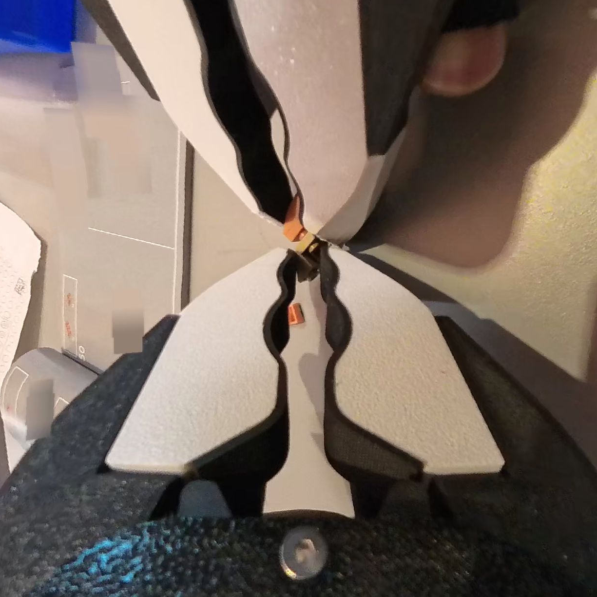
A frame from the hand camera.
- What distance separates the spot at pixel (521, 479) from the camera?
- Around 61 mm
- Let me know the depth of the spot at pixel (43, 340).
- Around 312 mm
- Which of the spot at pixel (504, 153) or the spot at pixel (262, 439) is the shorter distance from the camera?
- The spot at pixel (262, 439)
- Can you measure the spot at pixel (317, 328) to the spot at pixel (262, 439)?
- Around 91 mm
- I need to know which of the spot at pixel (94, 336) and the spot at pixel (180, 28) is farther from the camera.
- The spot at pixel (94, 336)
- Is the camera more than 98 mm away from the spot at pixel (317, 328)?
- Yes
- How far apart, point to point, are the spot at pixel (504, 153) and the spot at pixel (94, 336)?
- Around 248 mm
